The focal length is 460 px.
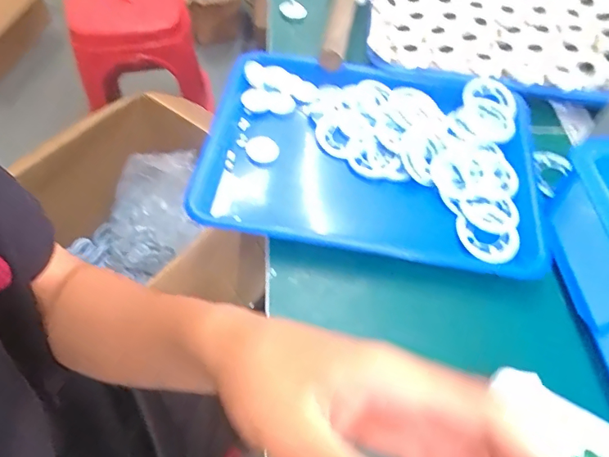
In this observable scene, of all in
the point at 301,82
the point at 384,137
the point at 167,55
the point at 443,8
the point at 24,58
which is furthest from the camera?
the point at 24,58

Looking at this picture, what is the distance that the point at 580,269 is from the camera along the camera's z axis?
0.406m

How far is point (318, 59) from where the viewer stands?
21.29 inches

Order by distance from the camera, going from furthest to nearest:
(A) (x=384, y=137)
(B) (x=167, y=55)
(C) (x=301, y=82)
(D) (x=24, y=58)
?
(D) (x=24, y=58)
(B) (x=167, y=55)
(C) (x=301, y=82)
(A) (x=384, y=137)

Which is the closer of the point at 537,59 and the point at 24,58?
the point at 537,59

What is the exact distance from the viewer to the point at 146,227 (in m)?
1.056

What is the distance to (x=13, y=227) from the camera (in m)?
0.306

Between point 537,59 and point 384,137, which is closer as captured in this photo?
point 384,137

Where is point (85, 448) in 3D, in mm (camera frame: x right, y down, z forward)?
(-202, 202, 425)

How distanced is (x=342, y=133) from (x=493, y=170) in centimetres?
16.2

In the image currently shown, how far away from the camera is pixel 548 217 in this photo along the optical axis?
0.447 meters

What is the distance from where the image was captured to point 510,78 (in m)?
0.532

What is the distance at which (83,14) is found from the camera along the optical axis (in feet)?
3.970

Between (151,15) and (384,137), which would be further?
(151,15)

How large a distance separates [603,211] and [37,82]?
213.6 centimetres

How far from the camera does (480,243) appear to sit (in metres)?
0.440

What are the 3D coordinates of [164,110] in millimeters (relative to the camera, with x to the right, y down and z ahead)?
(-295, -247, 968)

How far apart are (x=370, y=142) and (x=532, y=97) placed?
0.203m

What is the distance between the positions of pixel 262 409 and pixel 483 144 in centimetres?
40.5

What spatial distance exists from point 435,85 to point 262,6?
4.390 feet

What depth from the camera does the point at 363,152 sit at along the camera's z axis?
48.1 centimetres

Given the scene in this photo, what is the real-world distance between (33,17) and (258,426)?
2.110 m

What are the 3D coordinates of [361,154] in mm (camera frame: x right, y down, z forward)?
(59, -77, 482)
